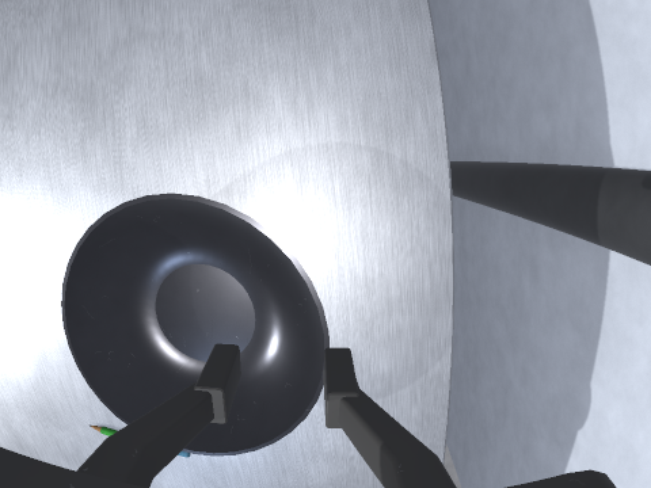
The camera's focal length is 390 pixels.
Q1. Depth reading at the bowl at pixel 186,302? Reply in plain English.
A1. Seen from the camera, the bowl at pixel 186,302 lies at a depth of 264 mm.

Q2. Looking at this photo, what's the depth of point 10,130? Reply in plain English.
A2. Point 10,130 lies at roughly 243 mm from the camera.

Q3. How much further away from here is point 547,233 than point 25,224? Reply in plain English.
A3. The depth offset of point 547,233 relative to point 25,224 is 273 mm.

